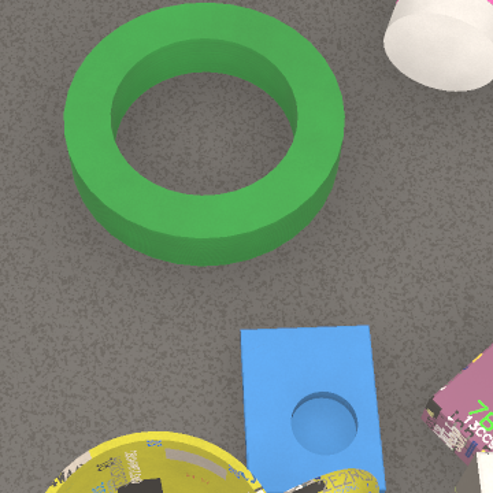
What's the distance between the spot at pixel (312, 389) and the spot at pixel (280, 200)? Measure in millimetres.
around 75 millimetres
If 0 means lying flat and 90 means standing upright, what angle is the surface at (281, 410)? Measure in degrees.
around 0°
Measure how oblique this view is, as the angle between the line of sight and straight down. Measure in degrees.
around 27°
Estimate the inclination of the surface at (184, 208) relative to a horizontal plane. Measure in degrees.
around 0°
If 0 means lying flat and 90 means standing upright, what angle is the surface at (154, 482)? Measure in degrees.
around 87°
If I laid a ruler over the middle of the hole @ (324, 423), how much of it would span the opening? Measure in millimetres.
around 25 millimetres
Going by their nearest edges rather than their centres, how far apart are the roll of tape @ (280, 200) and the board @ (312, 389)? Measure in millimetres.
around 33 millimetres
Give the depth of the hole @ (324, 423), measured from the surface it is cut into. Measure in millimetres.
around 7 millimetres
